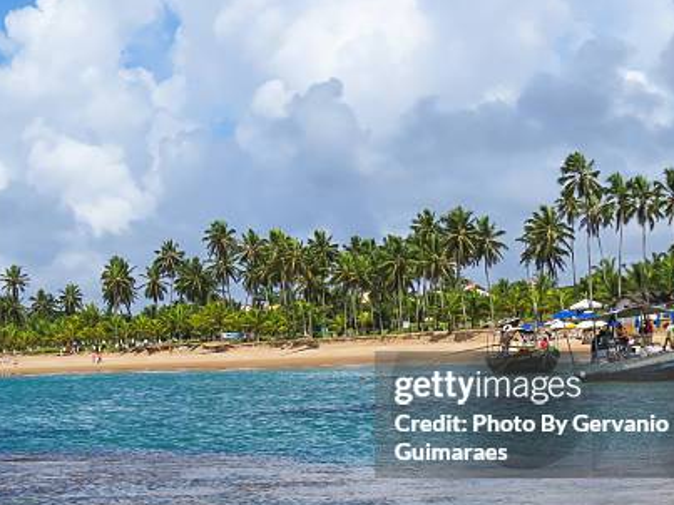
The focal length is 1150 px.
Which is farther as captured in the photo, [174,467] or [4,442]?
[4,442]

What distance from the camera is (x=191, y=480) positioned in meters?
34.2

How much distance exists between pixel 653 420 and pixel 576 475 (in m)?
21.8

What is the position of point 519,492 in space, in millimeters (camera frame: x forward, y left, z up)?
(27327, -4323, -5703)

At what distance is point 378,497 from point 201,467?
12.1 meters

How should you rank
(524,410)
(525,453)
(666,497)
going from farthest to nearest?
(524,410) > (525,453) > (666,497)

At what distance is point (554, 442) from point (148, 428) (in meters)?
26.4

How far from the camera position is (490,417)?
5953 cm

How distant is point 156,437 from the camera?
55.1 meters

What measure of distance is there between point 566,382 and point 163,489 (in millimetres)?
49512

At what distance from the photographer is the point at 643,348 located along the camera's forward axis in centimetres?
7461

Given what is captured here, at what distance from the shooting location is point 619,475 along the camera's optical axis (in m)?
30.1

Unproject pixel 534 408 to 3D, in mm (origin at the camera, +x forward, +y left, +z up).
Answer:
(64486, -11011, -8751)

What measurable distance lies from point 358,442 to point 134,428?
19047mm

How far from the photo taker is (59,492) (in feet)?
105

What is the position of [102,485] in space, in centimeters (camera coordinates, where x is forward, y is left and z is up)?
(3364, 695, -693)

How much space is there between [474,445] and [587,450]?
5316 mm

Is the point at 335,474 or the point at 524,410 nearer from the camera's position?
the point at 335,474

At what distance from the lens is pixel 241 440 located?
50380 mm

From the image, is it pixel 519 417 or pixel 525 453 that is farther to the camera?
pixel 519 417

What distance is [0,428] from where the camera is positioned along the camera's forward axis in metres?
66.8

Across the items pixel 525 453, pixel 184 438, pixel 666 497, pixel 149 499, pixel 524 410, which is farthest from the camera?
pixel 524 410

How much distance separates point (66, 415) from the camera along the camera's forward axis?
77.9 metres
